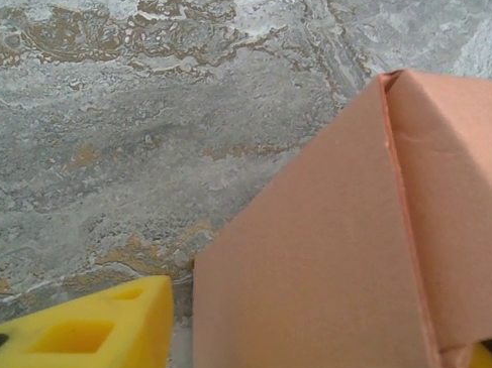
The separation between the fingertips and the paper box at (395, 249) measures 4.6 centimetres.
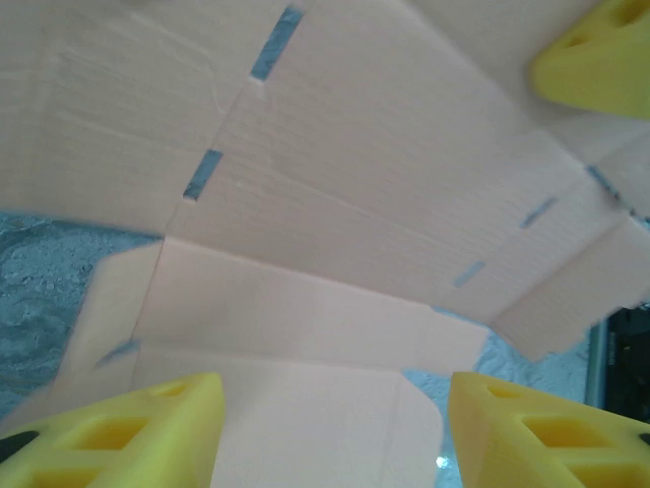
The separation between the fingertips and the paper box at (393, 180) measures 8.4 centimetres.
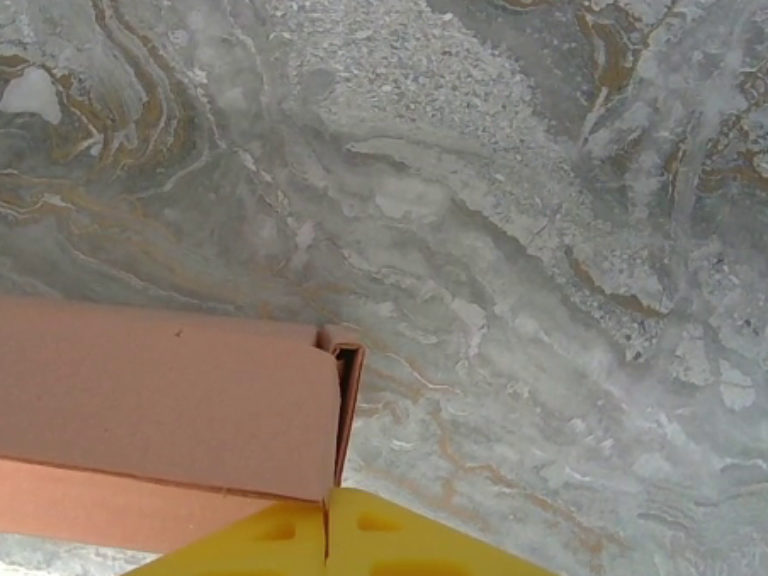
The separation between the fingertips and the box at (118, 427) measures 3.3 centimetres.
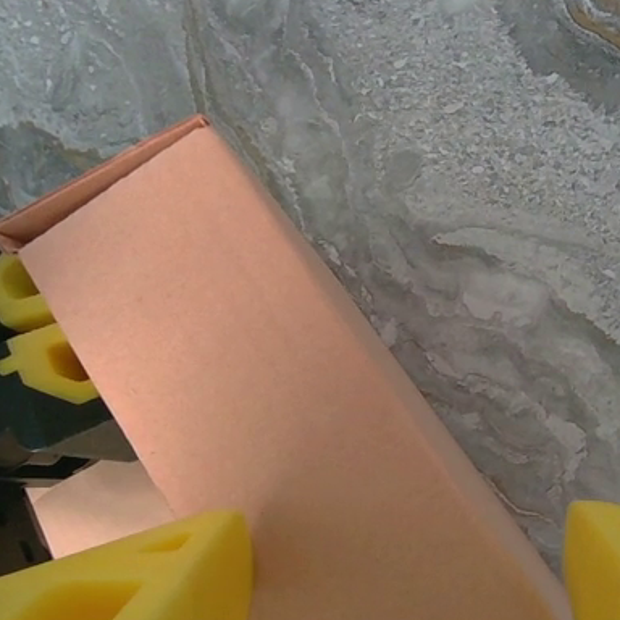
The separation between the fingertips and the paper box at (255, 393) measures 3.1 centimetres.
